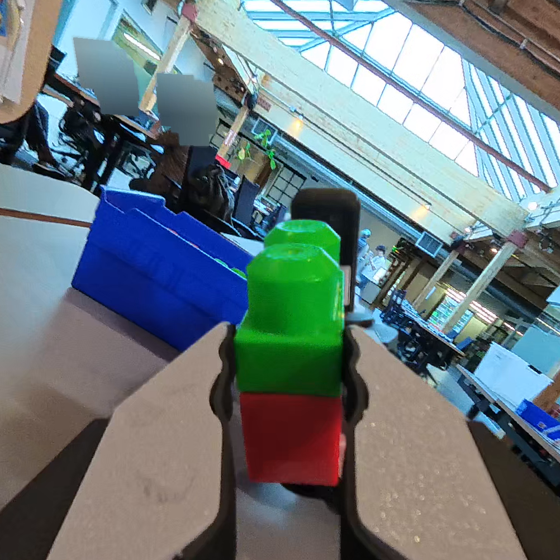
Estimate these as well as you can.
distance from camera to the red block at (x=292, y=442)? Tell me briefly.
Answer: Estimated at 13.7cm.
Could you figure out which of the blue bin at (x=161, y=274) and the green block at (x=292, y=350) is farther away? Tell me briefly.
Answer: The more distant is the blue bin.
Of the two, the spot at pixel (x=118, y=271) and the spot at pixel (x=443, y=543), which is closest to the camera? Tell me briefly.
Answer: The spot at pixel (x=443, y=543) is in front.
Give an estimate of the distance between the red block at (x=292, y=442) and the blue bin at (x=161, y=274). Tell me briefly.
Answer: roughly 33.5cm
